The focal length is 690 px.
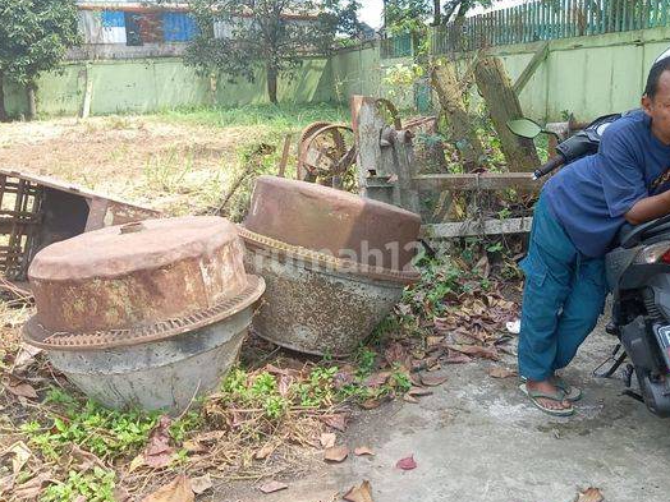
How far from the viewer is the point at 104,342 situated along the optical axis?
9.20 feet

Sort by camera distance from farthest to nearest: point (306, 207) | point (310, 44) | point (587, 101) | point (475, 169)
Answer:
point (310, 44)
point (587, 101)
point (475, 169)
point (306, 207)

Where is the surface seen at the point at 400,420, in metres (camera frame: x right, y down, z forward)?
(0.30, 0.78, 3.15)

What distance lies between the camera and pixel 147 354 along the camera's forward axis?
2905 millimetres

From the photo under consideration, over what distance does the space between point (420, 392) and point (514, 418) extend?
490mm

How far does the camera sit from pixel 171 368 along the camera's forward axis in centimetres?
297

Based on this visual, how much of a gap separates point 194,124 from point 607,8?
395 inches

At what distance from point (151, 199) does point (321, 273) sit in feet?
13.0

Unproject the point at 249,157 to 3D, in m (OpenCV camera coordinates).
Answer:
(-0.71, -0.78, 5.74)

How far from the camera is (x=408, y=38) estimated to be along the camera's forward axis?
57.8 ft

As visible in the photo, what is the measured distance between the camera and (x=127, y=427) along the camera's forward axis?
118 inches

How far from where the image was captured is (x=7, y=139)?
1434 cm

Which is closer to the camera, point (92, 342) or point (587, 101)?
point (92, 342)

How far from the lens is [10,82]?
2069cm

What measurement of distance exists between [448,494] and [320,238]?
1.44m

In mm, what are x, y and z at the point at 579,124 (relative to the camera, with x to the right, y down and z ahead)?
(1648, -852, 4656)

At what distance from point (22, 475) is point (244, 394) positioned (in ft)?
3.25

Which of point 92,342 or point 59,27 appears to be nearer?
point 92,342

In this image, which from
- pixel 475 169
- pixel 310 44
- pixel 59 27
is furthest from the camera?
pixel 310 44

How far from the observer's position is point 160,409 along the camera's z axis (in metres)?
3.10

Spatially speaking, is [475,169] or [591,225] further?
[475,169]

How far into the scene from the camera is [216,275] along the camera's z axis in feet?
10.1

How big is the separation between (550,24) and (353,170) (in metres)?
8.07
